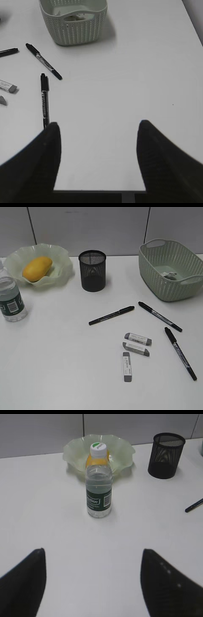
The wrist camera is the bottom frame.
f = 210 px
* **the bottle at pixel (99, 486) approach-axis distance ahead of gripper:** 31.6cm
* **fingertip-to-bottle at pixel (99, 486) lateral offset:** Right 2.0cm
